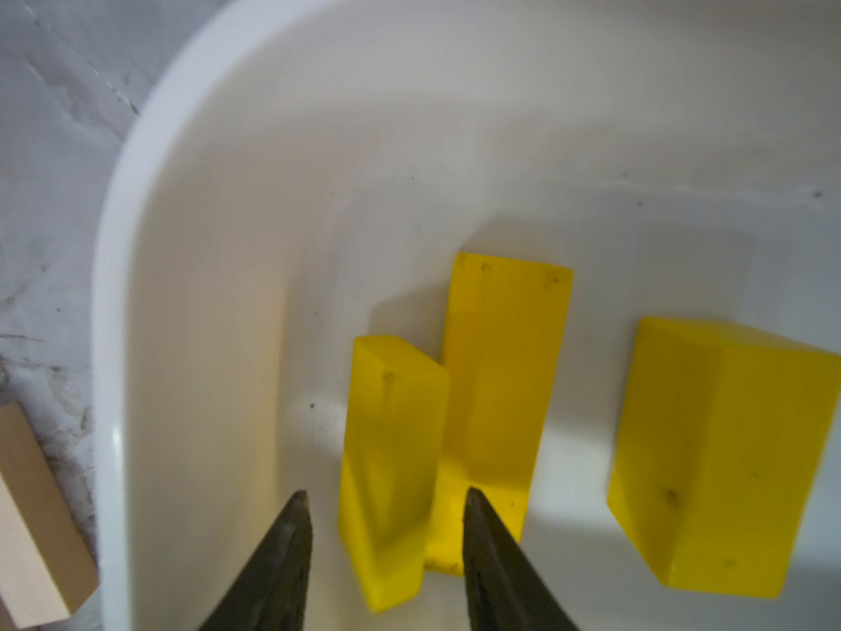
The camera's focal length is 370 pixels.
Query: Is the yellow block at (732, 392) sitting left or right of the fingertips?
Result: right
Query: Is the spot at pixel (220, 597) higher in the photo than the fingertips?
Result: no
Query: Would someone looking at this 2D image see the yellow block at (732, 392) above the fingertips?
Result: yes
